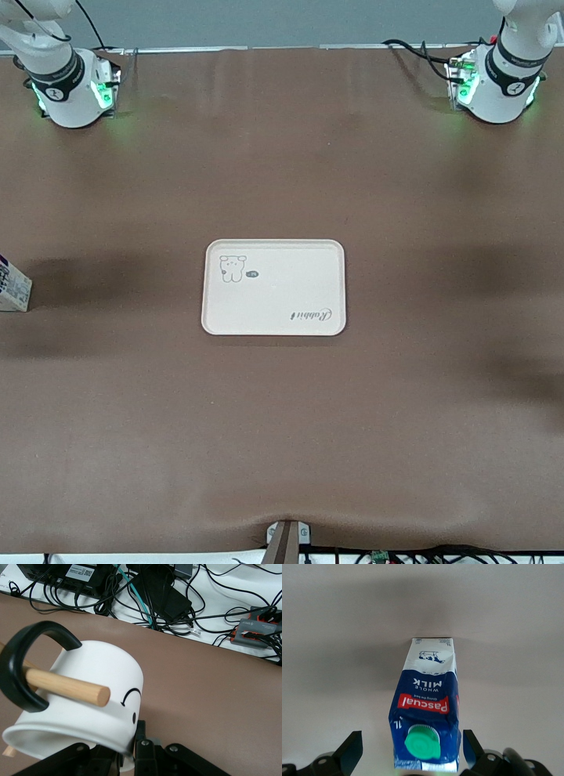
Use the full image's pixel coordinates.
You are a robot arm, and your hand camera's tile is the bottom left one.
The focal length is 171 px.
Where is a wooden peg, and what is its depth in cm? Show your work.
Location: (66, 688)
Edges: (25, 676), (109, 698)
Span in the image = sqrt((109 - 25)^2 + (698 - 676)^2) = 87 px
Physical span ≈ 5.1 cm
Distance = focal length * physical span / span in the image = 171 * 5.1 / 87 = 10.0 cm
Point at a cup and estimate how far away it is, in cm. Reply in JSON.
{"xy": [97, 678], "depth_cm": 12.6}
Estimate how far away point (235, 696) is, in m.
0.423
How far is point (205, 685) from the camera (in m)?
0.431
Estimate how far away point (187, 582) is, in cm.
55.6
